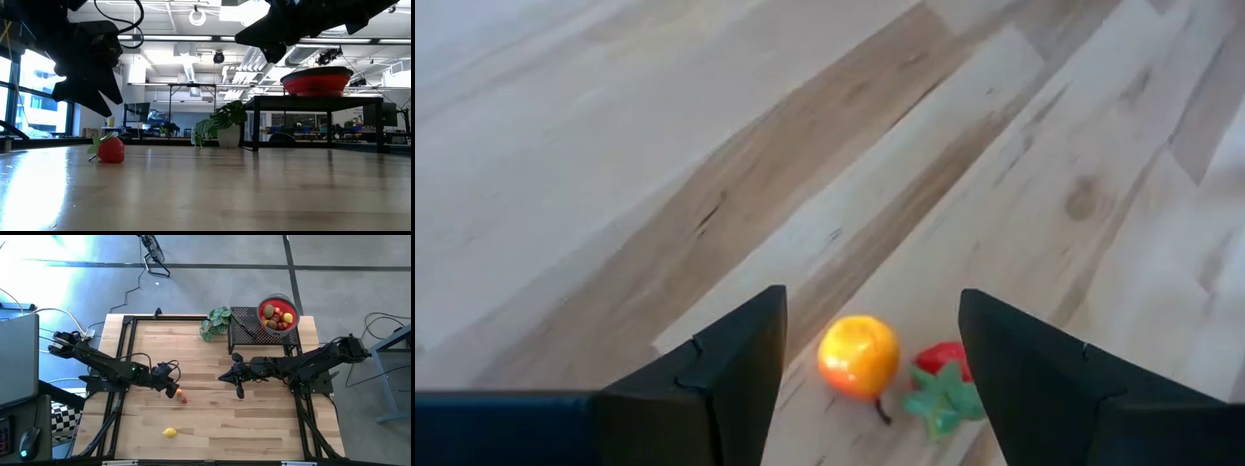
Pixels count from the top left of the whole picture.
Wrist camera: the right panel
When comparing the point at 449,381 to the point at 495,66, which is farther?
the point at 495,66

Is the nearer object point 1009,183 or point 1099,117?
point 1009,183

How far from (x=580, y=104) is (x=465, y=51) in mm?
41

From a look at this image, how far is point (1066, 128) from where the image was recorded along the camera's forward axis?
0.873 feet

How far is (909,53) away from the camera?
0.233m

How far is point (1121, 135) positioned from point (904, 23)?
0.172 meters

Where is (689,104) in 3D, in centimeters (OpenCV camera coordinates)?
(-6.0, -5.5, 18.1)

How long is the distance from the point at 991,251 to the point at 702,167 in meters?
0.149

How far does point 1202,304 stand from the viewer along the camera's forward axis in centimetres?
27.4

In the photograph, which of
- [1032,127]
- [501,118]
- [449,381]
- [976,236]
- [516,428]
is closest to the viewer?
[516,428]

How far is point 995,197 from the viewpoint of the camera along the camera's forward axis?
0.232 m

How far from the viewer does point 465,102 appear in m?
0.152

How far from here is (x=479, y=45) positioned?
0.518 ft

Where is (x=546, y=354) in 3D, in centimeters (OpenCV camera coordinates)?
(-9.7, 4.1, 14.3)

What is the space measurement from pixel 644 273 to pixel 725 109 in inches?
3.09

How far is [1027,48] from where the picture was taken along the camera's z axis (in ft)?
0.887

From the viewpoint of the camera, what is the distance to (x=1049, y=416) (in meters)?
0.066
